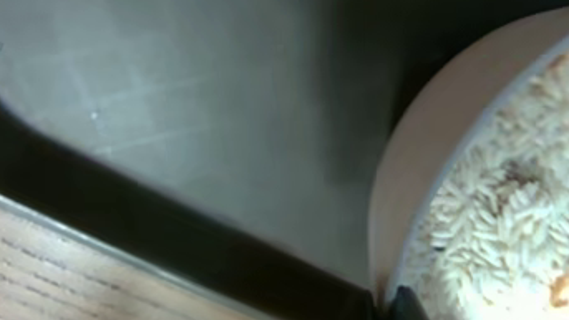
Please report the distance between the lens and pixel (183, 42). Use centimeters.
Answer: 13.3 cm.
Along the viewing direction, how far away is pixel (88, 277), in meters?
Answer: 0.165 m.
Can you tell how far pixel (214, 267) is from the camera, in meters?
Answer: 0.149 m.
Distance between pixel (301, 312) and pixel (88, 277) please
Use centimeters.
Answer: 6.2 cm.
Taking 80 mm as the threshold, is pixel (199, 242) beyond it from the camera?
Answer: Yes.
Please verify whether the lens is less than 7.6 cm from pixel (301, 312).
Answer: No.
